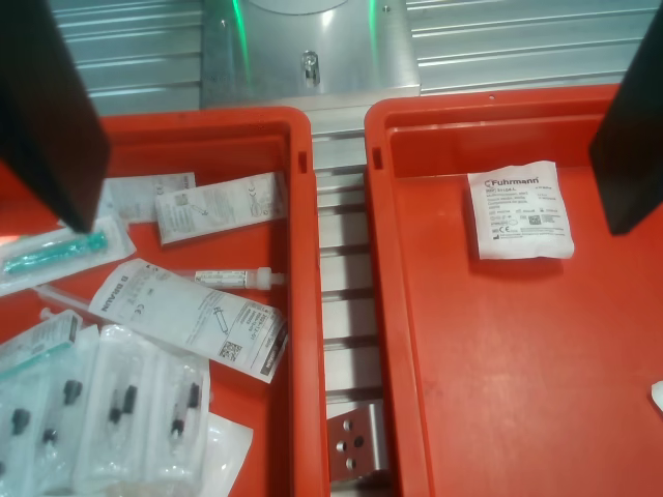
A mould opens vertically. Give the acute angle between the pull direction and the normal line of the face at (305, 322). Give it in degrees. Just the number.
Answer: 1
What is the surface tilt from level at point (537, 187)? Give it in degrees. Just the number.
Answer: 4
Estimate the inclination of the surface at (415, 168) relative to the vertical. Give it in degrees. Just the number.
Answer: 1
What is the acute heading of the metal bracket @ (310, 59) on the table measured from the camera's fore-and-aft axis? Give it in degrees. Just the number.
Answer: 2
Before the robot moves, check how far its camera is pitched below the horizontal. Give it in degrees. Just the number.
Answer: 61
